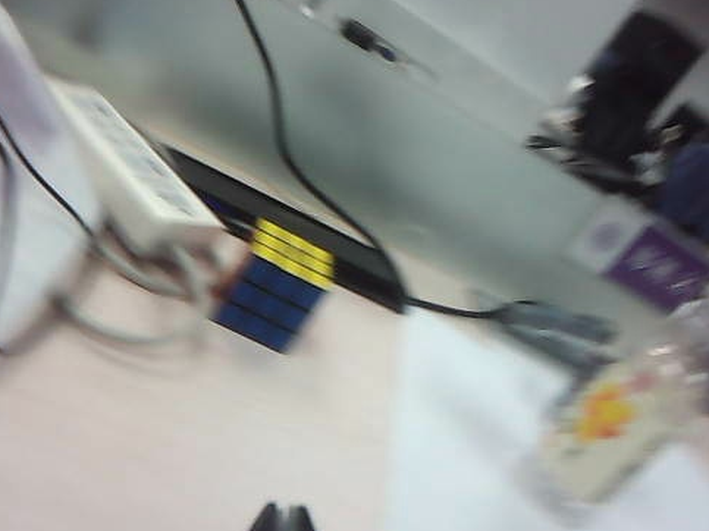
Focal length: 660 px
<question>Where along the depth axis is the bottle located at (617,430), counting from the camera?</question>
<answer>18.1 in</answer>
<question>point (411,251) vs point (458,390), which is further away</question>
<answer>point (411,251)</answer>
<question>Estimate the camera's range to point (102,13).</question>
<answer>23.5 in</answer>
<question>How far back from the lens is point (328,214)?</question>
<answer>28.0 in</answer>
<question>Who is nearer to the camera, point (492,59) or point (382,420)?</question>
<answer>point (382,420)</answer>
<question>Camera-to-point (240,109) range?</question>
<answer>25.8 in</answer>
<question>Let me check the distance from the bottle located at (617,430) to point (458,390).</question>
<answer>5.2 in</answer>
